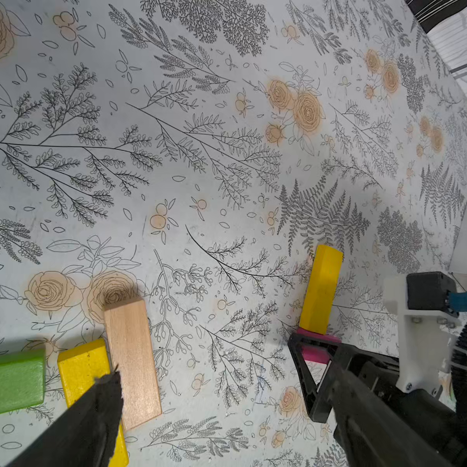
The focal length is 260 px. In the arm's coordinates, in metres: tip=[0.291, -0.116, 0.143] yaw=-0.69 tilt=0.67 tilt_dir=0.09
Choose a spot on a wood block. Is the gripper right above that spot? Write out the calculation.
Wood block: pixel (125, 315)
Spot straight below the gripper: (143, 303)
Offset right in the picture: about -0.013 m
Offset up in the picture: about -0.007 m
Picture right, in the arm's axes = (cos(yaw), sin(yaw)) = (cos(-0.69), sin(-0.69)) = (0.771, -0.637)
Picture up, in the arm's axes = (-sin(yaw), cos(yaw)) = (0.637, 0.771)
Move = offset right * picture right + offset up * picture up = -0.013 * (0.771, -0.637) + (-0.007) * (0.637, 0.771) = (-0.014, 0.003) m
Goal = tip + move = (0.291, -0.116) + (-0.014, 0.003) = (0.277, -0.113) m
Length of the move = sqrt((-0.014)^2 + 0.003^2) = 0.014 m
Lined up (within 0.02 m)? 0.014 < 0.02, so yes
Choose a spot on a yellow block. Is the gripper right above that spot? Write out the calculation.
Yellow block: pixel (327, 263)
Spot straight below the gripper: (143, 303)
Offset right in the picture: about 0.203 m
Offset up in the picture: about 0.017 m
Picture right, in the arm's axes = (cos(yaw), sin(yaw)) = (cos(-0.69), sin(-0.69)) = (0.771, -0.637)
Picture up, in the arm's axes = (-sin(yaw), cos(yaw)) = (0.637, 0.771)
Move = offset right * picture right + offset up * picture up = 0.203 * (0.771, -0.637) + 0.017 * (0.637, 0.771) = (0.167, -0.116) m
Goal = tip + move = (0.291, -0.116) + (0.167, -0.116) = (0.458, -0.232) m
Length of the move = sqrt(0.167^2 + (-0.116)^2) = 0.203 m
Lined up (within 0.02 m)? 0.203 >= 0.02, so no
